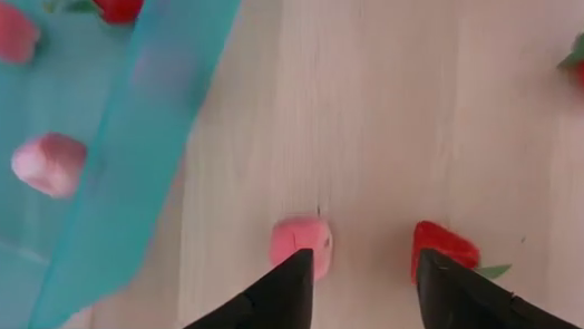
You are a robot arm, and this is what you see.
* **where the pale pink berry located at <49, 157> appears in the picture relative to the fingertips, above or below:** Above.
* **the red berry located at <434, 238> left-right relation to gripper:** Right.
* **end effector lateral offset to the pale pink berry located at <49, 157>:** 6 inches to the left.
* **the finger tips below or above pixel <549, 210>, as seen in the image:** Below.
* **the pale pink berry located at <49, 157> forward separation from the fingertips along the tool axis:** 3 inches.
